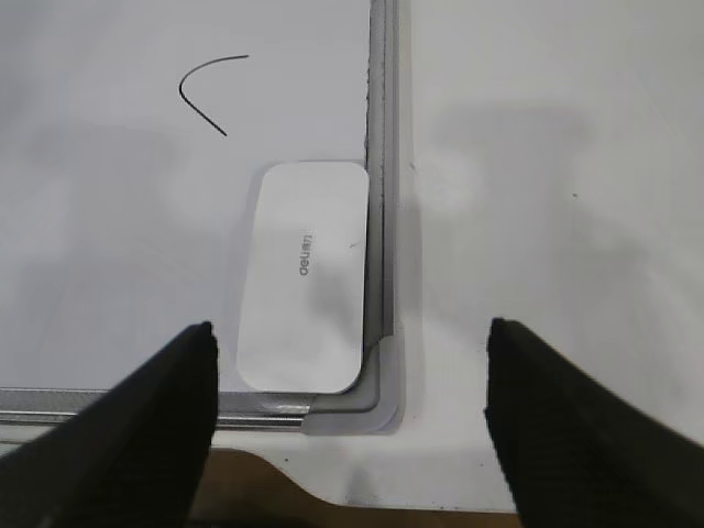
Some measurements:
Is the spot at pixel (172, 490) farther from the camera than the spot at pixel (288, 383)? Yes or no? no
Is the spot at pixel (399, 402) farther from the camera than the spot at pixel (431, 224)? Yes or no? no
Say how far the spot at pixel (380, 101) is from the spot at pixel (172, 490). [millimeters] approx 302 mm
